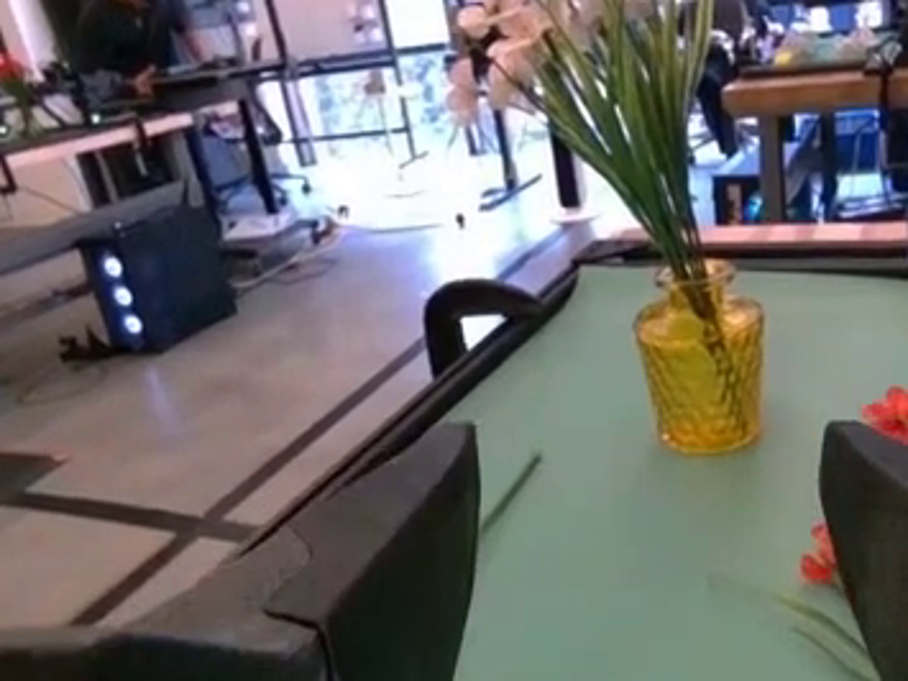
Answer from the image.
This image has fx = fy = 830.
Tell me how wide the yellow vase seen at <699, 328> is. Probably around 7 centimeters.
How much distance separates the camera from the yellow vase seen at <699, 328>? It's 46 centimeters away.
